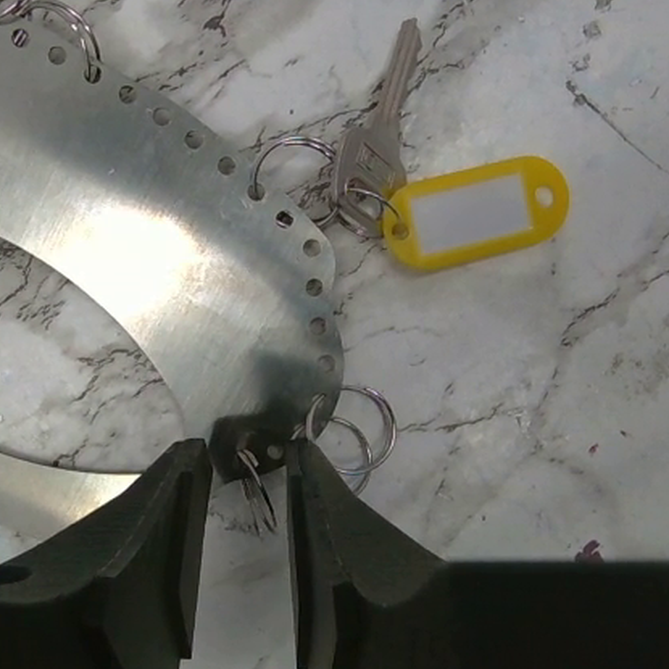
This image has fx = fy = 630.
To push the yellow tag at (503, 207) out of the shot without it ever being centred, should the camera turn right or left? left
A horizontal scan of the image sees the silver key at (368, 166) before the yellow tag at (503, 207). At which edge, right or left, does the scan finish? right
